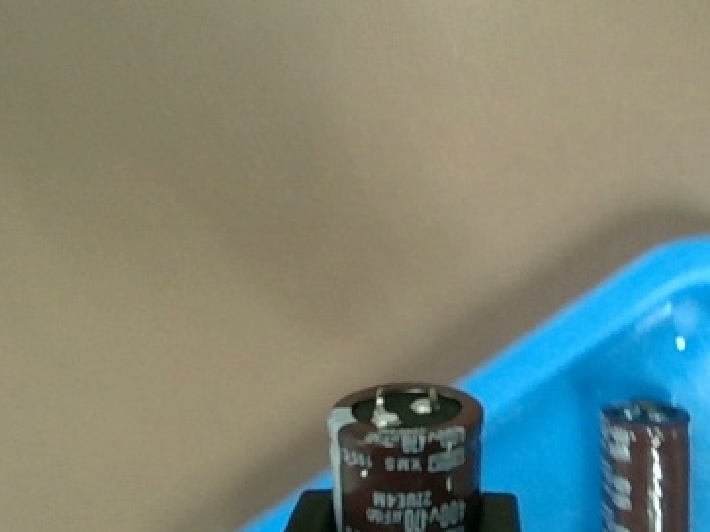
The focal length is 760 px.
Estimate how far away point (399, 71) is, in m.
0.27
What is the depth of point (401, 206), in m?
0.27
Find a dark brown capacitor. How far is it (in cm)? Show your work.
Location: (407, 521)
Edge pixels: (337, 521), (478, 521)
Span in the image = 478 - 337 = 141 px
Actual span: about 2.7 cm
Depth = focal length * actual span / span in the image = 760 * 2.7 / 141 = 14.6 cm
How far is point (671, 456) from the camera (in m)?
0.24
